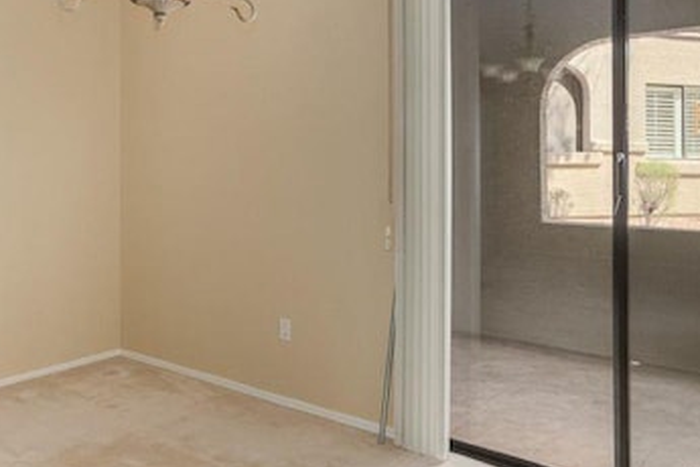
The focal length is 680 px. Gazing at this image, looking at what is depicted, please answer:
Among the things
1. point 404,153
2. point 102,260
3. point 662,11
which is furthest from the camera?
point 102,260

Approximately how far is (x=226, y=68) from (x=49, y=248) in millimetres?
1634

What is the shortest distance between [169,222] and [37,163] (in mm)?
909

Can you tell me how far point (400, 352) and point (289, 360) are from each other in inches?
31.4

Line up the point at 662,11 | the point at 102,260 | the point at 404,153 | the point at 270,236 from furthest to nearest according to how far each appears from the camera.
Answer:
1. the point at 102,260
2. the point at 270,236
3. the point at 404,153
4. the point at 662,11

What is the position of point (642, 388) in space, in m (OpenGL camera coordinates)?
(1.15, -0.60, -2.88)

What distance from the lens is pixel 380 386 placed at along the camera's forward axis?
348 centimetres

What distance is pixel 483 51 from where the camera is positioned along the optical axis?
3.15m

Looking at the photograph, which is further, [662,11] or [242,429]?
[242,429]

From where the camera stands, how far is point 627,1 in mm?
2750

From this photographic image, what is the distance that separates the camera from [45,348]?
4.27 m

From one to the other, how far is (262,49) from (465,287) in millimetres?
1737

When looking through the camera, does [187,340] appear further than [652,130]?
Yes

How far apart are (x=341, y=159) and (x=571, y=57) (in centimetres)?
121

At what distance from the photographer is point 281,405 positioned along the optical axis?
12.6 ft

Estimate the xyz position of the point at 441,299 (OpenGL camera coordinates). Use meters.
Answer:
(0.41, -0.29, -3.18)

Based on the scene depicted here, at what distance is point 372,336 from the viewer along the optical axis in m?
3.50

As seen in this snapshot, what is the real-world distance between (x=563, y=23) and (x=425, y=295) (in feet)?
4.41

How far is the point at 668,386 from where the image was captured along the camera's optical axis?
2834 millimetres

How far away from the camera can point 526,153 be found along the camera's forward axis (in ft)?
10.1

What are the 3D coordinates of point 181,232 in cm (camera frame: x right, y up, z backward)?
(-109, 1, -432)

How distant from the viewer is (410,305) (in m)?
3.24

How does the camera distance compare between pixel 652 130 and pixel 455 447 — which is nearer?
pixel 652 130
